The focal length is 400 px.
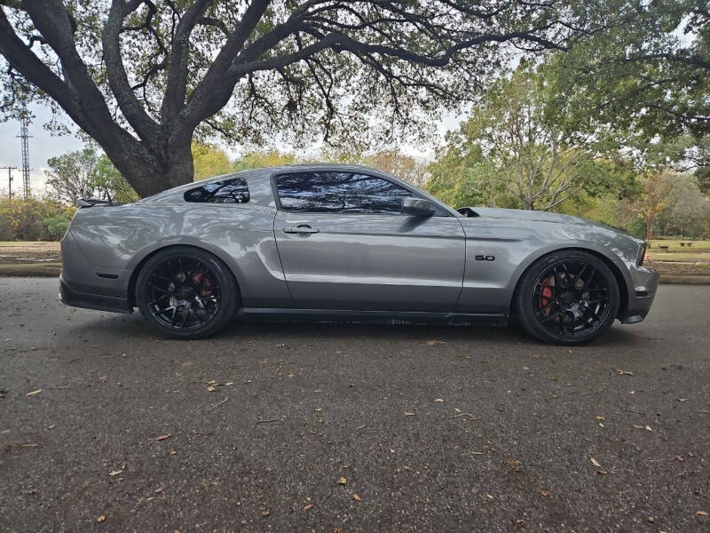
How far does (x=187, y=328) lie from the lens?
3.30 m

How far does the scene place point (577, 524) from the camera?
1187 mm

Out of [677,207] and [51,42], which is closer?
[51,42]

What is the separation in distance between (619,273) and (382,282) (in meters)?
1.93

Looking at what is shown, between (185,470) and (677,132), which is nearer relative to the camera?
(185,470)

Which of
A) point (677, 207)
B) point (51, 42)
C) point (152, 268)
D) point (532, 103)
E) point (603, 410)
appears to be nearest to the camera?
point (603, 410)

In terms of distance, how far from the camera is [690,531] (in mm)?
1155

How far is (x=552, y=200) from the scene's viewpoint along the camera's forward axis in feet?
74.8

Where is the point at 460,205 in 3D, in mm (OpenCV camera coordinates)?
(6072, -3510, 23359)

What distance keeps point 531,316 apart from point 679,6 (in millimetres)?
9150

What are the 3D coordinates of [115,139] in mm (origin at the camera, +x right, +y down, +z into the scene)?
(-4330, -2306, 7324)

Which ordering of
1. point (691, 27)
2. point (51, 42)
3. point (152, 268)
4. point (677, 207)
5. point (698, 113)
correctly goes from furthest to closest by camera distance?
1. point (677, 207)
2. point (698, 113)
3. point (691, 27)
4. point (51, 42)
5. point (152, 268)

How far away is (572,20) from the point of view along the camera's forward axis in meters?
8.04

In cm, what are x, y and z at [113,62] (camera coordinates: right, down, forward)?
(-452, -381, 757)

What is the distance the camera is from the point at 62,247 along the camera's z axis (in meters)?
3.46

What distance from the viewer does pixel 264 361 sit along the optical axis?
2.74 meters

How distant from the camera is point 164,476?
140 centimetres

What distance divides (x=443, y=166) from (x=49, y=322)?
73.0 ft

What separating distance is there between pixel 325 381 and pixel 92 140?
1412 cm

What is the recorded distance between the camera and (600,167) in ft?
65.1

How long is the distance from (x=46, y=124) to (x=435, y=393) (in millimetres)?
14240

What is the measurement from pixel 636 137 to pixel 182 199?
20.7m
